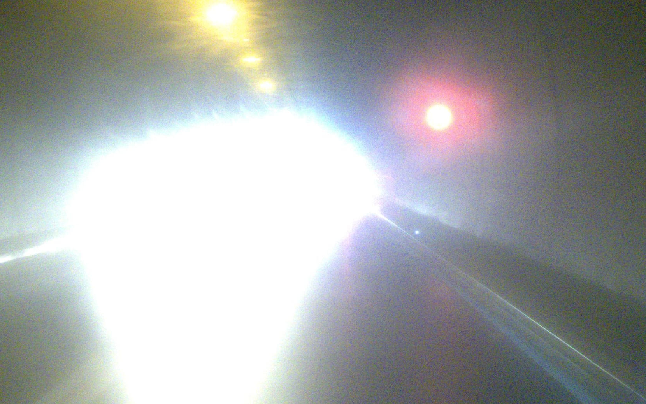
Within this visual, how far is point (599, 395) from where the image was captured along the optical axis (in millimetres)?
9134

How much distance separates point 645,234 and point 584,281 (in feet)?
6.05

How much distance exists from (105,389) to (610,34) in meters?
9.16

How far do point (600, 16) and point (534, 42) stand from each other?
547cm

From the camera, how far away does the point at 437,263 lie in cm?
2260

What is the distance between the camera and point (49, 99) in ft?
105

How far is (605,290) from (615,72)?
9.75 ft

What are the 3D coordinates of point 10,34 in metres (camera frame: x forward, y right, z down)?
(26.90, -6.30, -3.36)

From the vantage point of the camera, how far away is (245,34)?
3303 cm

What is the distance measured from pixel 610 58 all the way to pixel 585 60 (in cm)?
132

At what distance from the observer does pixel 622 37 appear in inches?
626

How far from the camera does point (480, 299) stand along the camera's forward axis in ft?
52.8

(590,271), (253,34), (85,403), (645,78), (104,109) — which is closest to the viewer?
(85,403)

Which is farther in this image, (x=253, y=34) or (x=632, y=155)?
(x=253, y=34)

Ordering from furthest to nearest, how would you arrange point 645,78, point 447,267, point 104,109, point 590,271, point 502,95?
1. point 104,109
2. point 502,95
3. point 447,267
4. point 590,271
5. point 645,78

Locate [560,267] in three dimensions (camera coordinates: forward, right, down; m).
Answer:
(18.65, 3.33, 0.91)

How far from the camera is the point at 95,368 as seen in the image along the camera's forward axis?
10474 mm

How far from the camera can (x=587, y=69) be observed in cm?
1793

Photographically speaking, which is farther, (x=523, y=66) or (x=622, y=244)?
(x=523, y=66)

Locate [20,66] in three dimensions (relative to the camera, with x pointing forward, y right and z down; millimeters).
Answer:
(28732, -6505, -2894)

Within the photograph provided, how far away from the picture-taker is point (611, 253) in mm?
16330

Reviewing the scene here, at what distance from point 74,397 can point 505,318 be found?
624cm
